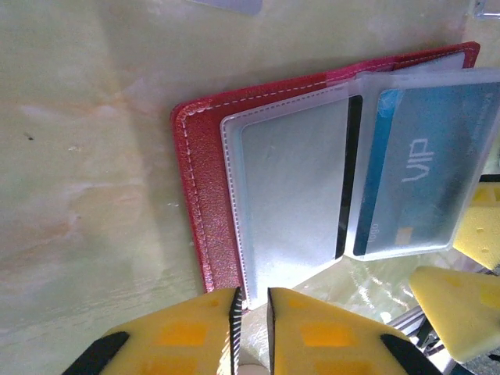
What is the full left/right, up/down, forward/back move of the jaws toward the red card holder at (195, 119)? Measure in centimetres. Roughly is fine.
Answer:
2cm to the left; 5cm up; 2cm forward
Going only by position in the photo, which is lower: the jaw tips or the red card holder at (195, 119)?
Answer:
the jaw tips
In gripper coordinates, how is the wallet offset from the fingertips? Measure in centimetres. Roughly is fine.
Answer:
1cm to the right; 0cm up; 3cm forward
